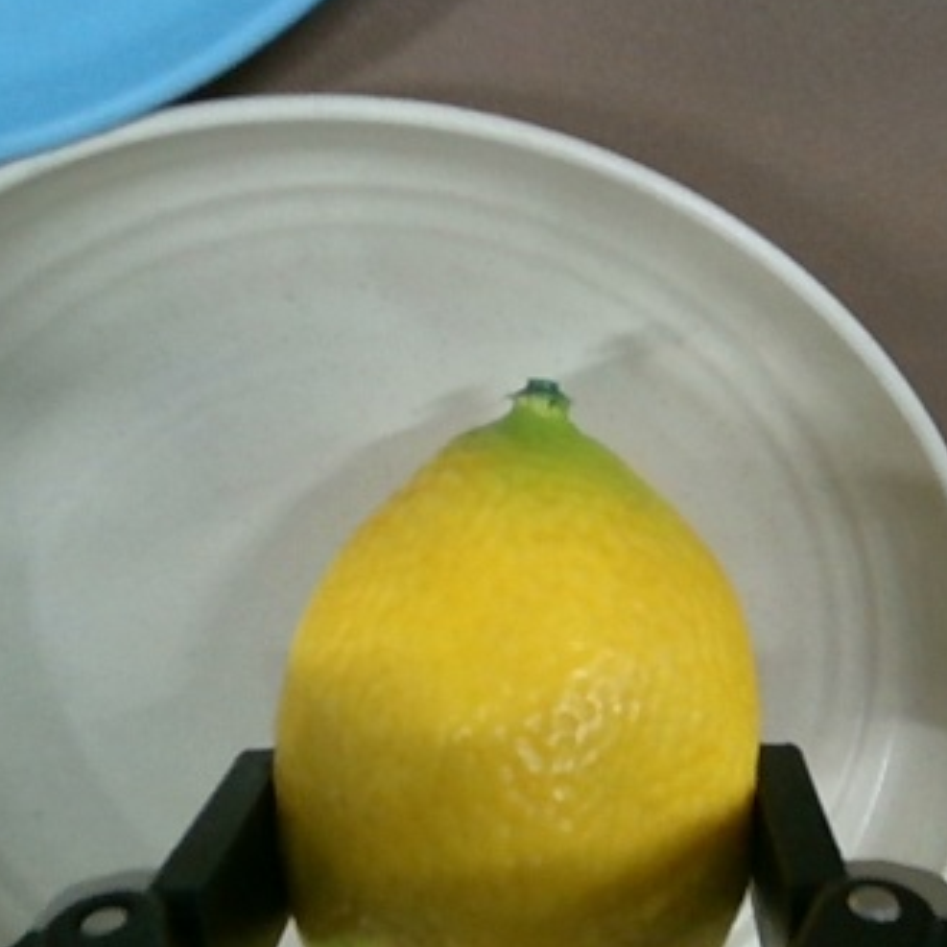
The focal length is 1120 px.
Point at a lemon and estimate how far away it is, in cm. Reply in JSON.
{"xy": [519, 729], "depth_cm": 12.7}
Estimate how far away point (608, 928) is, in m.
0.128
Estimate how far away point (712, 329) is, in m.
0.159
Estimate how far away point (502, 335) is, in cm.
16.1
